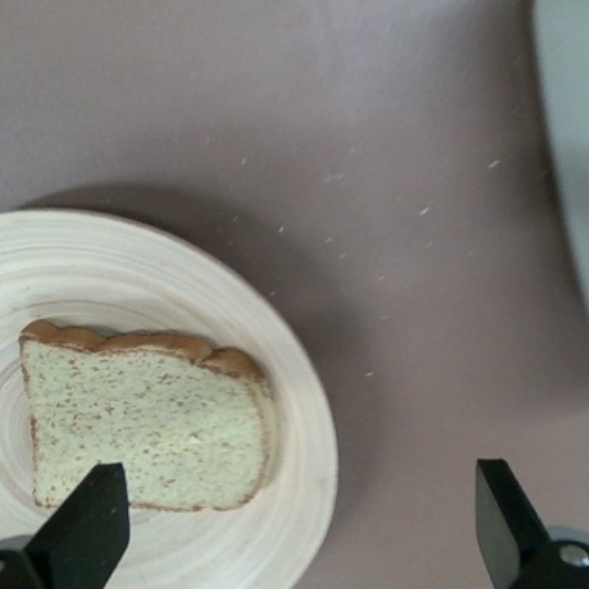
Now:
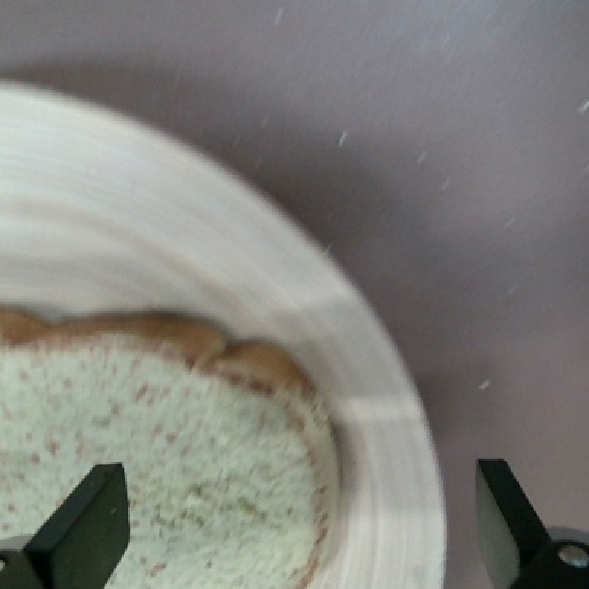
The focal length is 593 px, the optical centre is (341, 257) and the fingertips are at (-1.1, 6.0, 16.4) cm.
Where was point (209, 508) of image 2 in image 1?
[202, 445]
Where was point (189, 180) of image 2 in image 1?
[193, 263]
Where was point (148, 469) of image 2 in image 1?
[166, 422]
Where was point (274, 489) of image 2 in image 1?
[239, 433]
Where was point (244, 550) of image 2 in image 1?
[222, 469]
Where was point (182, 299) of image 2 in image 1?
[187, 324]
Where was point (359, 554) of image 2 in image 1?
[289, 471]
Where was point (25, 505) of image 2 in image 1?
[90, 445]
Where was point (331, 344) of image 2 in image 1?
[272, 351]
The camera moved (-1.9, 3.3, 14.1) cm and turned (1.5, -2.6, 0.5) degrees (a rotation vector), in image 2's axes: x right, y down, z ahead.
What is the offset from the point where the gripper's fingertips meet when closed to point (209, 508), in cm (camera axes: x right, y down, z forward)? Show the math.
In image 1: (202, 445)
Lens distortion: small
Corrected for the turn = (202, 445) rotated by (-1.5, 2.6, -0.5) degrees = (231, 461)
Parallax in y = 461 - 508 = -47 px
Pixels from centre = 461 - 257 = 204 px
Depth = (focal length * move down - pixels from centre * move ahead) / parallax = (593 * 3.3 - 204 * 14.1) / (-47) = (1956.9 - 2876.4) / (-47) = -919.5 / (-47) = 19.6 cm
Right of the camera = (x - centre x) * depth / focal length = (209 - 341) * 19.6 / 593 = -4.4 cm
Down from the camera = (y - centre y) * depth / focal length = (508 - 257) * 19.6 / 593 = 8.3 cm
Offset = (right, down, depth) - fingertips = (-4.4, 8.3, 19.6) - (-1.1, 6.0, 16.4) = (-3.3, 2.3, 3.2) cm
Between the fingers? no
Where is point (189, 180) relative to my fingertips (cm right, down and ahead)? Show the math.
In image 1: (193, 263)
Lens distortion: small
Corrected for the turn = (193, 263) rotated by (-1.5, 2.6, -0.5) degrees = (221, 280)
Parallax in y = 280 - 180 = 100 px
Pixels from centre = 280 - 257 = 23 px
Depth = (focal length * move down - pixels from centre * move ahead) / parallax = (593 * 3.3 - 23 * 14.1) / 100 = (1956.9 - 324.3) / 100 = 1632.6 / 100 = 16.3 cm
Right of the camera = (x - centre x) * depth / focal length = (189 - 341) * 16.3 / 593 = -4.2 cm
Down from the camera = (y - centre y) * depth / focal length = (180 - 257) * 16.3 / 593 = -2.1 cm
Offset = (right, down, depth) - fingertips = (-4.2, -2.1, 16.3) - (-1.1, 6.0, 16.4) = (-3.1, -8.1, -0.1) cm
Between the fingers? no
